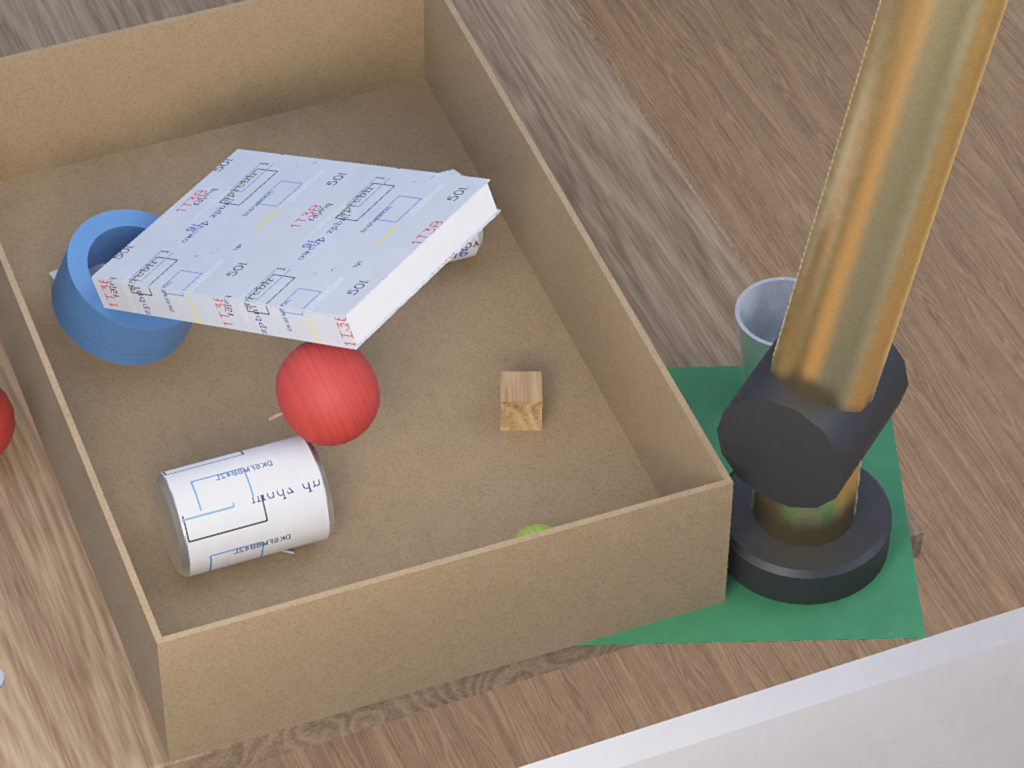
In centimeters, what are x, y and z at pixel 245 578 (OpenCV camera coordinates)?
(-18.5, 13.5, 240.7)

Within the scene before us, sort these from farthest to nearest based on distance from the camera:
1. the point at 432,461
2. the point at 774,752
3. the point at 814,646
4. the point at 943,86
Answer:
the point at 814,646 → the point at 432,461 → the point at 943,86 → the point at 774,752

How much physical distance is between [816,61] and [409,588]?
2.095 m

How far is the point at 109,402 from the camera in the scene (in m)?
2.527

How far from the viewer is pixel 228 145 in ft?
8.951

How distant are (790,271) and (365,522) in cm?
160.8

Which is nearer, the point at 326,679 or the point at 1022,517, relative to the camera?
the point at 326,679

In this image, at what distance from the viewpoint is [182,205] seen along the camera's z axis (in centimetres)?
252.9

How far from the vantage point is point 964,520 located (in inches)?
145.94

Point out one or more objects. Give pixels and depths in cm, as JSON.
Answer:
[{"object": "block", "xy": [520, 401], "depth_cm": 248.8}]

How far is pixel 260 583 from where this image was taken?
7.887 feet

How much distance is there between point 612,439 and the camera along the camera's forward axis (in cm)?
250.3

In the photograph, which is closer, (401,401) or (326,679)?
(326,679)

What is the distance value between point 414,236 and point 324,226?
83 mm

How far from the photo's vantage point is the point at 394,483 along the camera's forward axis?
2.472 m

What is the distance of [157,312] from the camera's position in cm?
245.6

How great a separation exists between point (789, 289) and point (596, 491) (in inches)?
8.27

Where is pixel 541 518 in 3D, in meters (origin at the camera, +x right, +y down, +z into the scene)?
(0.021, 0.095, 2.448)
